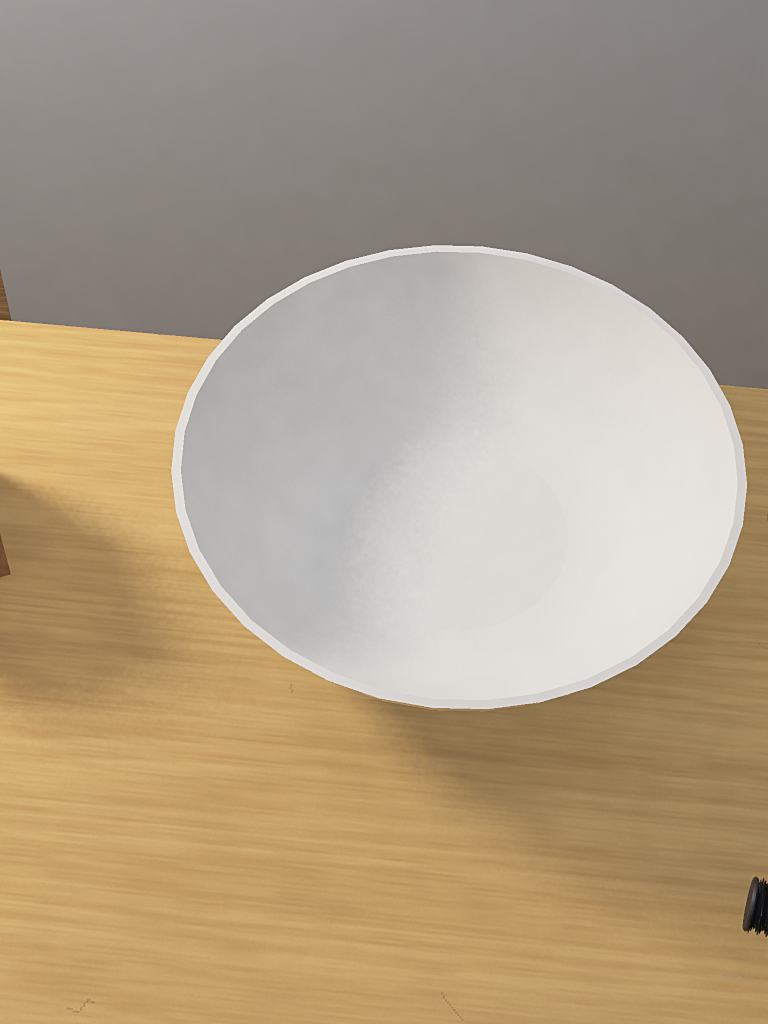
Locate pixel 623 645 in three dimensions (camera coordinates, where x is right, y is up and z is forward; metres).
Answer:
(0.075, -0.042, 0.606)

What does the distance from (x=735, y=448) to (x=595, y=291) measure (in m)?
0.080

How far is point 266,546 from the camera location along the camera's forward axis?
64.1 centimetres

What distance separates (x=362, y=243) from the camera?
117.8cm

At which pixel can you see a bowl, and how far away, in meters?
(459,477), 0.671 meters

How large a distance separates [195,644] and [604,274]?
0.608m

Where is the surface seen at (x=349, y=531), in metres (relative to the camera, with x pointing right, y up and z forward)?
(-0.012, -0.007, 0.657)

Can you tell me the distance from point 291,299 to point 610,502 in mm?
130

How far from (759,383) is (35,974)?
791 millimetres

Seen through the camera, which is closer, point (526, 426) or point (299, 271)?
point (526, 426)

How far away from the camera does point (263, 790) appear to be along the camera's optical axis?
0.605 m

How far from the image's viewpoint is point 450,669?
2.035 ft

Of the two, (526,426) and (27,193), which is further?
(27,193)

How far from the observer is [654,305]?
3.926ft

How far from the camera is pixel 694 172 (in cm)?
110.1

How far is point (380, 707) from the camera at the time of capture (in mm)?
623

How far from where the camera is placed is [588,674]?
59.2 cm

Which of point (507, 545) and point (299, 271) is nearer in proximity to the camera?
point (507, 545)
